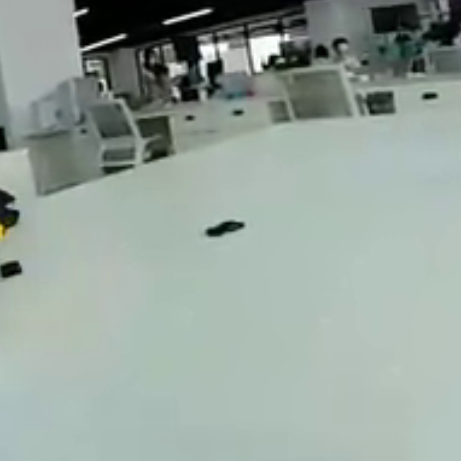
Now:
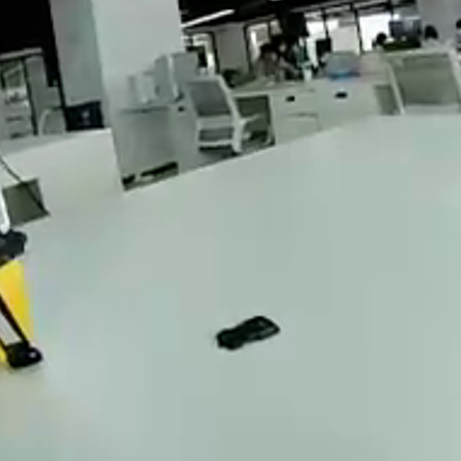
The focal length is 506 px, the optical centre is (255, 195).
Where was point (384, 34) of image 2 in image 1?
[276, 55]
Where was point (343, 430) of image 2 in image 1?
[304, 272]
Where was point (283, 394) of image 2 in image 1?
[263, 266]
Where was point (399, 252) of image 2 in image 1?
[315, 202]
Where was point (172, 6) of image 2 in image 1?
[72, 31]
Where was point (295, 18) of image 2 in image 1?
[188, 41]
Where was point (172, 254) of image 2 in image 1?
[150, 220]
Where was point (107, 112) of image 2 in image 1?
[11, 137]
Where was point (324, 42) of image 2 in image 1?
[215, 64]
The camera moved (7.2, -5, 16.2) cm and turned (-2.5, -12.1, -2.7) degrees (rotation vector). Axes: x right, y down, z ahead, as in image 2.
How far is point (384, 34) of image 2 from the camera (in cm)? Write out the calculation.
Match in image 1: (276, 55)
Lens distortion: too large to triangulate
Depth by eye ≈ 459.2 cm
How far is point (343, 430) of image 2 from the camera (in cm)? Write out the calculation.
Match in image 1: (304, 272)
Lens distortion: too large to triangulate
Depth by eye ≈ 18.3 cm
